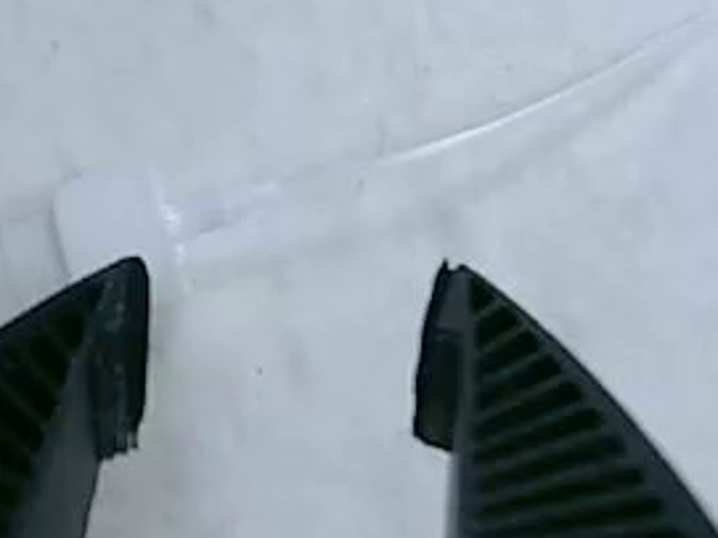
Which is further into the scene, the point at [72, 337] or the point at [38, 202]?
point at [38, 202]
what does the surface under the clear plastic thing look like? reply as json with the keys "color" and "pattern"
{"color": "whitish grey", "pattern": "mostly plain with faint specks"}
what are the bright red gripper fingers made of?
they're black, not red; can't tell the material for sure
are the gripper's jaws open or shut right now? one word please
open
